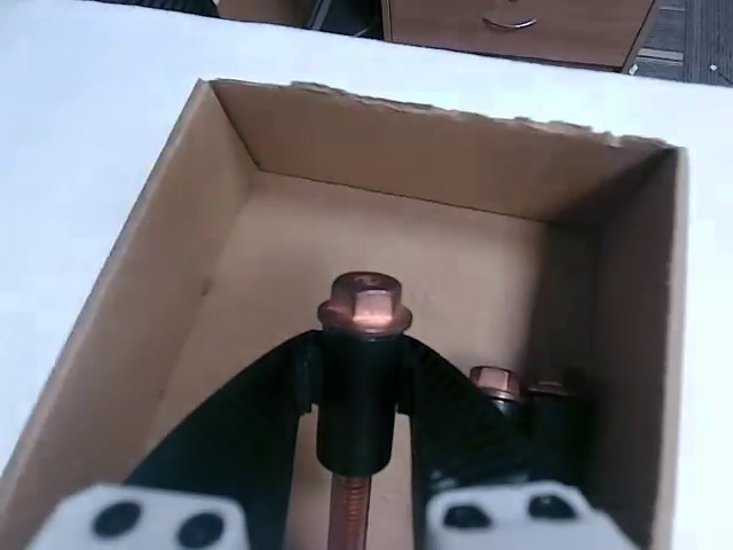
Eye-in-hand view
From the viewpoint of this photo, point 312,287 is 197 millimetres away.
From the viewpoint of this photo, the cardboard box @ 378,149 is 187 millimetres away.
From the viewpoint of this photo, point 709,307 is 182 millimetres away.
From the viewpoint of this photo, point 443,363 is 125 millimetres away.
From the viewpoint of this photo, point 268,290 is 198 millimetres away.
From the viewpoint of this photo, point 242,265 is 204 millimetres away.
